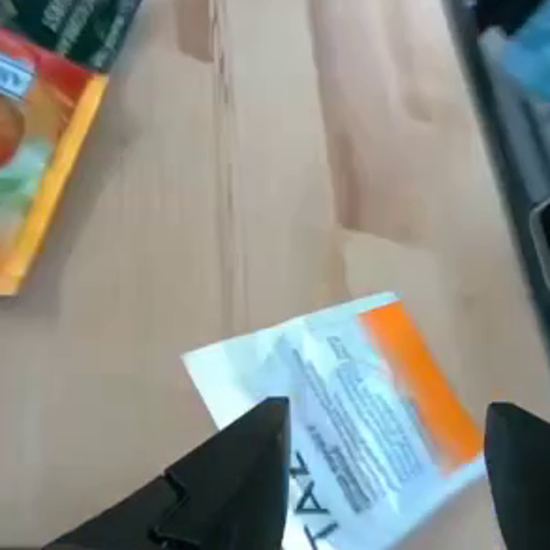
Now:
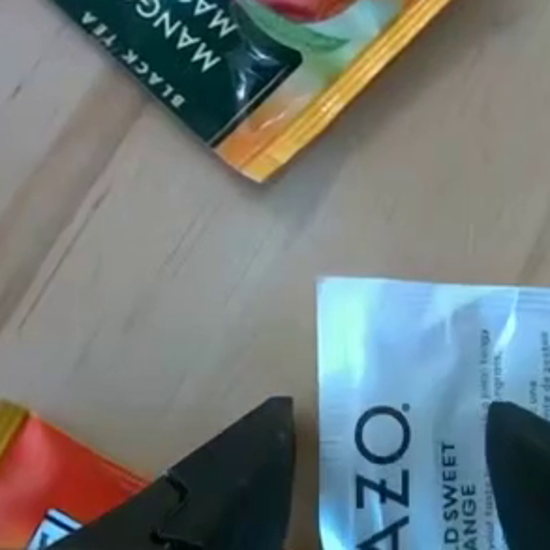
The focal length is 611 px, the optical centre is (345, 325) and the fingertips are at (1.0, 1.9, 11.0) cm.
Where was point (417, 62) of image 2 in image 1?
[84, 179]
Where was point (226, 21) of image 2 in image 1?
out of view
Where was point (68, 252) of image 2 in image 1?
out of view
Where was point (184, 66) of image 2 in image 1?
out of view
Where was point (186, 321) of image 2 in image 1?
[1, 421]
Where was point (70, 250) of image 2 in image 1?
out of view
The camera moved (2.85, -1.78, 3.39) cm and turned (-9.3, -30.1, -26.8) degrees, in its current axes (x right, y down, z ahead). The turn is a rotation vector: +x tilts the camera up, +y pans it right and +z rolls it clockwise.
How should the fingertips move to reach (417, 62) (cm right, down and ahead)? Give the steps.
In image 1: (84, 179)
Lens distortion: small
With the camera's turn undone = (84, 179) rotated by (9.3, 30.1, 26.8) degrees = (522, 50)
Shift in x = 522 − 417 = 105 px
Pixels from centre = 522 − 345 = 177 px
Depth = (focal length × move right − pixels from centre × move ahead) ÷ shift = (611 × 2.85 − 177 × 3.39) ÷ 105 = (1741.35 − 600.03) ÷ 105 = 1141.32 ÷ 105 = 10.9 cm
Right of the camera = (x − centre x) × depth ÷ focal length = (417 − 345) × 10.9 ÷ 611 = 1.3 cm
Down from the camera = (y − centre y) × depth ÷ focal length = (62 − 325) × 10.9 ÷ 611 = -4.7 cm
Offset = (right, down, depth) − fingertips = (1.3, -4.7, 10.9) − (1.0, 1.9, 11.0) = (0.3, -6.6, -0.1) cm
Would the fingertips close on that exact spot? no
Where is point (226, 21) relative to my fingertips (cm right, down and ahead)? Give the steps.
In image 1: out of view, so can't triangulate
Estimated depth ≈ 10.6 cm
Right of the camera = (x − centre x) × depth ÷ focal length = (226 − 345) × 10.6 ÷ 611 = -2.1 cm
Down from the camera = (y − centre y) × depth ÷ focal length = (21 − 325) × 10.6 ÷ 611 = -5.3 cm
Offset = (right, down, depth) − fingertips = (-2.1, -5.3, 10.6) − (1.0, 1.9, 11.0) = (-3.1, -7.2, -0.4) cm
Would the fingertips close on that exact spot? no
